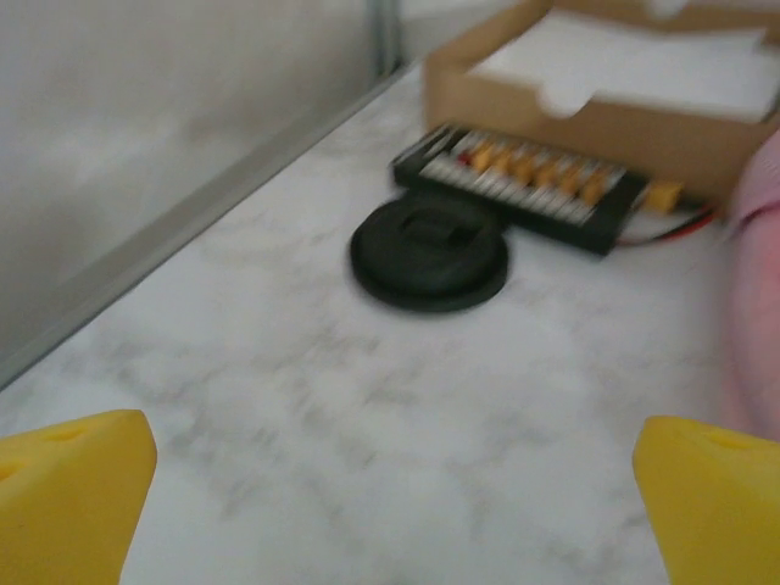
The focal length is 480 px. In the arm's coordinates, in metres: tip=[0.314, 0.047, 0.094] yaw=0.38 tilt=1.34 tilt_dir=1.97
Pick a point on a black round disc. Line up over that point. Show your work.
Black round disc: pixel (429, 252)
Spot straight below the gripper: (406, 575)
Error right in the picture ≈ 0.014 m
Error up in the picture ≈ 0.145 m
Picture right, in the arm's axes = (cos(yaw), sin(yaw)) = (cos(0.38), sin(0.38)) = (0.929, 0.371)
Picture up, in the arm's axes = (-sin(yaw), cos(yaw)) = (-0.371, 0.929)
Move = error right × picture right + error up × picture up = 0.014 × (0.929, 0.371) + 0.145 × (-0.371, 0.929) = (-0.041, 0.140) m
New position = tip + move = (0.314, 0.047) + (-0.041, 0.140) = (0.273, 0.187) m
Distance to move = √((-0.041)² + 0.140²) = 0.146 m
Already lined up (within 0.02 m)? 0.146 ≥ 0.02, so no
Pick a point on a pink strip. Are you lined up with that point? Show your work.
Pink strip: pixel (759, 305)
Spot straight below the gripper: (406, 575)
Error right in the picture ≈ 0.138 m
Error up in the picture ≈ 0.083 m
Picture right, in the arm's axes = (cos(yaw), sin(yaw)) = (cos(0.38), sin(0.38)) = (0.929, 0.371)
Picture up, in the arm's axes = (-sin(yaw), cos(yaw)) = (-0.371, 0.929)
Move = error right × picture right + error up × picture up = 0.138 × (0.929, 0.371) + 0.083 × (-0.371, 0.929) = (0.097, 0.128) m
New position = tip + move = (0.314, 0.047) + (0.097, 0.128) = (0.411, 0.175) m
Distance to move = √(0.097² + 0.128²) = 0.161 m
Lined up (within 0.02 m)? 0.161 ≥ 0.02, so no
